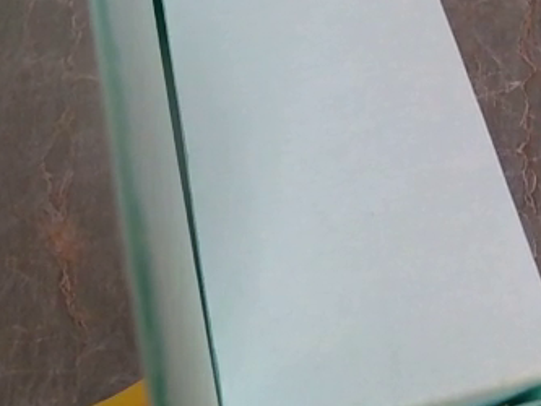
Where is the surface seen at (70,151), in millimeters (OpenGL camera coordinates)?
(-71, 19, -238)

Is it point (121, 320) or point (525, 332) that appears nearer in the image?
point (525, 332)

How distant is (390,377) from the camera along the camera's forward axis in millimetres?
66

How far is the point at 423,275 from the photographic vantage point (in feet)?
0.231

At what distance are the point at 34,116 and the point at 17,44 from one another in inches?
1.26

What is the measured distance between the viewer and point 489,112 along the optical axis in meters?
0.221

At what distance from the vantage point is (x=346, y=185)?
74mm

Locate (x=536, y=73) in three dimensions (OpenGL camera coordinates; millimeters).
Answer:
(98, 47, -223)

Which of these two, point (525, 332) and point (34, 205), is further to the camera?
point (34, 205)

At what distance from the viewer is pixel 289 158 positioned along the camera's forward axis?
7.6 cm

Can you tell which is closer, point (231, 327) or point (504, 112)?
point (231, 327)

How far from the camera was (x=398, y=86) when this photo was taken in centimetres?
8.0

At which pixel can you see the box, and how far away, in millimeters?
(330, 101), 79 millimeters

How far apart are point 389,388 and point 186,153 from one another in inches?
1.35

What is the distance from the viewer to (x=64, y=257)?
0.228 meters

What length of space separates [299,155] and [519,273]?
0.095 ft

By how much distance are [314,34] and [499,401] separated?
5.0 cm

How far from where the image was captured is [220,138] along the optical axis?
0.076 m
